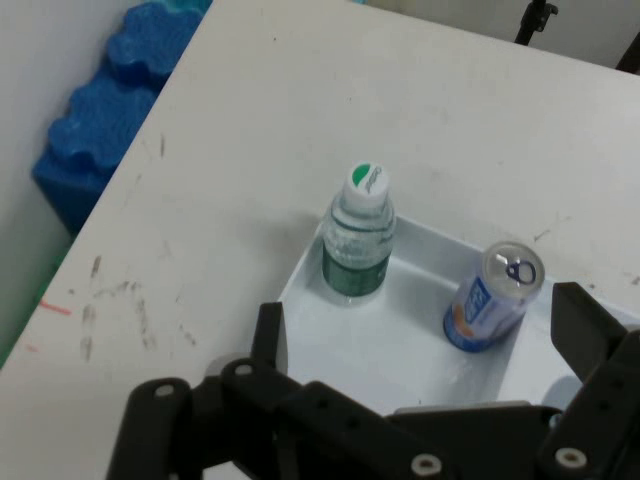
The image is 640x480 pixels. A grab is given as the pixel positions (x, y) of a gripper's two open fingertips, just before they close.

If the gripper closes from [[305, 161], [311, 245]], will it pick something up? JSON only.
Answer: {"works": false, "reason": "misses"}

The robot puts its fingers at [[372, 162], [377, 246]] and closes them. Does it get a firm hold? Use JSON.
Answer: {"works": true}

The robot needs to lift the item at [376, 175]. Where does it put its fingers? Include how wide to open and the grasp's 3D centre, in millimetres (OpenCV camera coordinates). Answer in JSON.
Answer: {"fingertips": [[323, 206], [405, 212]], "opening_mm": 62, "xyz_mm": [33, -22, 453]}

